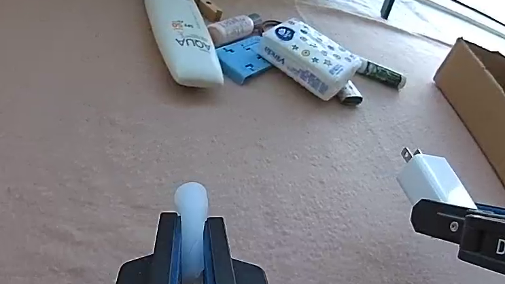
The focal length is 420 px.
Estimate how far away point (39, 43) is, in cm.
28.9
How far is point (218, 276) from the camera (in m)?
0.084
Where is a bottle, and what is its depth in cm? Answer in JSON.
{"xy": [175, 19], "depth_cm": 31.3}
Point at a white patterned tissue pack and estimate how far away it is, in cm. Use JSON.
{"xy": [292, 47], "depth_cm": 32.8}
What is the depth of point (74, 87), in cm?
26.6
